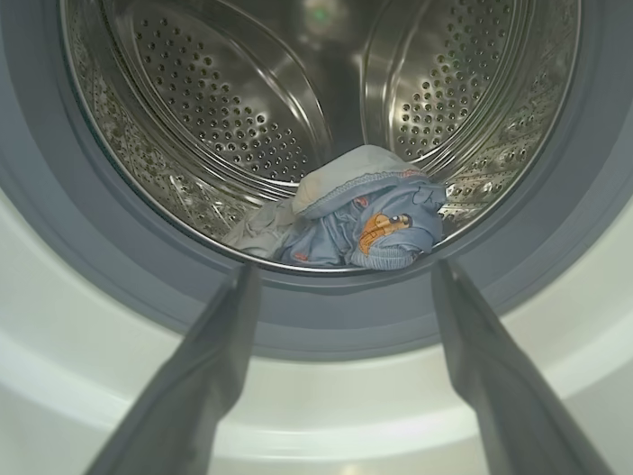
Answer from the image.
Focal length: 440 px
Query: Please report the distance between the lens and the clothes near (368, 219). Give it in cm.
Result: 32.2 cm.
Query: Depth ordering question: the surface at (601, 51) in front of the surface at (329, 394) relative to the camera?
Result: Yes.
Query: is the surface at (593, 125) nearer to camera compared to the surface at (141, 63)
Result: Yes.
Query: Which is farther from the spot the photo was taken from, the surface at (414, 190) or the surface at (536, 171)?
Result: The surface at (414, 190).
